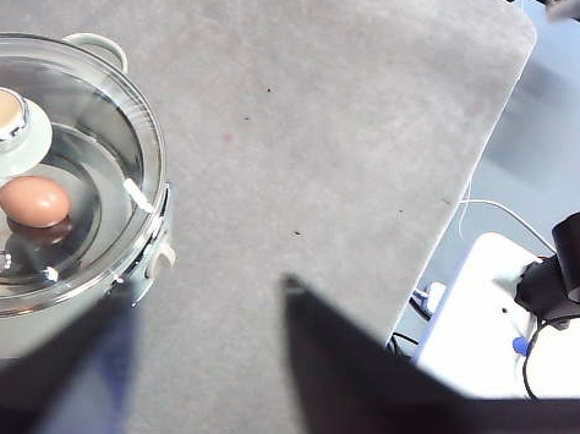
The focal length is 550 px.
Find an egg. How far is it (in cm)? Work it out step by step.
Pixel: (34, 202)
Opposite edges: (34, 176), (34, 226)
Size in the image = 226 - 176 = 50 px
Physical size ≈ 4.4 cm
Depth = focal length * physical size / size in the image = 550 * 4.4 / 50 = 48.4 cm
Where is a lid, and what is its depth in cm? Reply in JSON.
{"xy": [21, 104], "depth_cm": 38.0}
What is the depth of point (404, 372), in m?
0.086
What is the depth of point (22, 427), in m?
0.068
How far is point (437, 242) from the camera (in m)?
0.595
